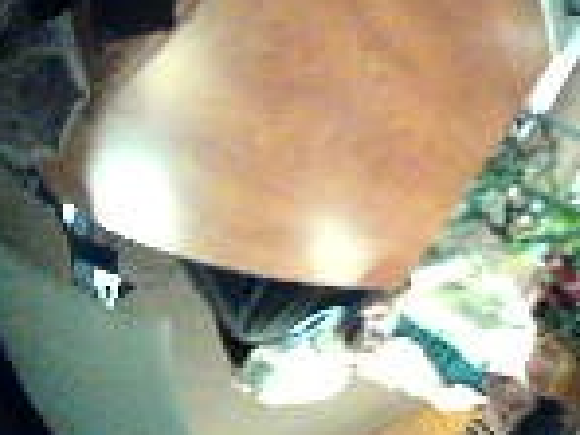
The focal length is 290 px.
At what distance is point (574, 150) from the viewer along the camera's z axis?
2193mm

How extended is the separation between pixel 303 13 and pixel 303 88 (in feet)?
0.24

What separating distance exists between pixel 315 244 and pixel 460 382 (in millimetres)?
773

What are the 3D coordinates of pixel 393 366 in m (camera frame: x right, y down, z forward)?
(0.270, 0.494, 0.942)

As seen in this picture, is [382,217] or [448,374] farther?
[448,374]

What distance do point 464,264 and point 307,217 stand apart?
0.69 m

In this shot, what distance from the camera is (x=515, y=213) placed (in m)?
0.89

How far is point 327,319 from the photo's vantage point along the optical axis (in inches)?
32.37

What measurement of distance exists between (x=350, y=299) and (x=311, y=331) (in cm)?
13.3

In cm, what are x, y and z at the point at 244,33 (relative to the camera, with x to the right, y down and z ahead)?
(-5.4, -14.8, 24.7)

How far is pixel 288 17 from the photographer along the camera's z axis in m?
0.24

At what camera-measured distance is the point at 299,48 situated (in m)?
0.27

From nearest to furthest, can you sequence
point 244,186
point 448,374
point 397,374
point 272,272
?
point 244,186 < point 272,272 < point 448,374 < point 397,374

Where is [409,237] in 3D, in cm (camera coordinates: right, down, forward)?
(20.1, 4.1, 51.4)

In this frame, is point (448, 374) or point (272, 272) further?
point (448, 374)

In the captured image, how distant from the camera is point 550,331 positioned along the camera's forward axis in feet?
14.65

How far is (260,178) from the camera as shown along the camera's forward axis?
343 mm

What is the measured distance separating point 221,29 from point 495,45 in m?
0.38

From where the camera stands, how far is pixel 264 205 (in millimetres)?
366

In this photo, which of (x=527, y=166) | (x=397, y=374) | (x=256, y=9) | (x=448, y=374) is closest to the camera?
(x=256, y=9)

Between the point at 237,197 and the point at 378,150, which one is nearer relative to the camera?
the point at 237,197

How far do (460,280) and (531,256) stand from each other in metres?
0.24

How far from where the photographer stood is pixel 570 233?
43.2cm
